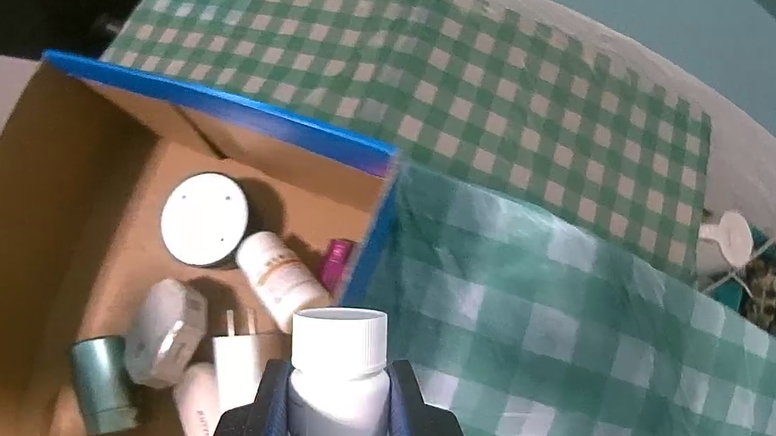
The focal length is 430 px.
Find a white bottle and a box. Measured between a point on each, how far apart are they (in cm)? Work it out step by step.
White bottle: at (340, 382), depth ≈ 10.2 cm
Box: at (68, 155), depth ≈ 25.3 cm
Difference across the image ≈ 21.6 cm
Depth difference = 25.3 − 10.2 = 15.1 cm
Straight-line distance = √(difference across the image² + depth difference²) = √(21.6² + 15.1²) = 26.4 cm
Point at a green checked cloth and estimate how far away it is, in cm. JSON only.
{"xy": [488, 95], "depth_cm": 61.5}
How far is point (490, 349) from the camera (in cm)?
24.9
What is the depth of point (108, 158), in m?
0.291
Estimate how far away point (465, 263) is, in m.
0.257
